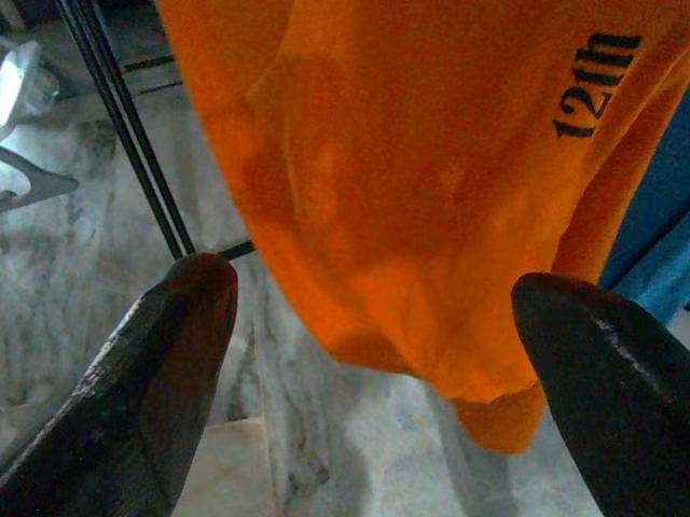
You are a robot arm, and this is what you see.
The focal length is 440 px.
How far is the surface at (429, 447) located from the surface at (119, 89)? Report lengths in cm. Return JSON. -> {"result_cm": 71.0}
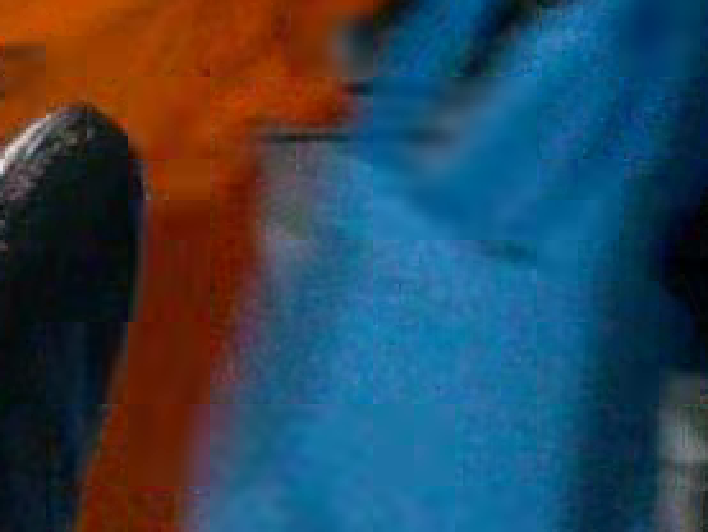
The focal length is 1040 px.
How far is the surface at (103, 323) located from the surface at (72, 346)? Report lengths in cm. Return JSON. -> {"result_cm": 0.8}
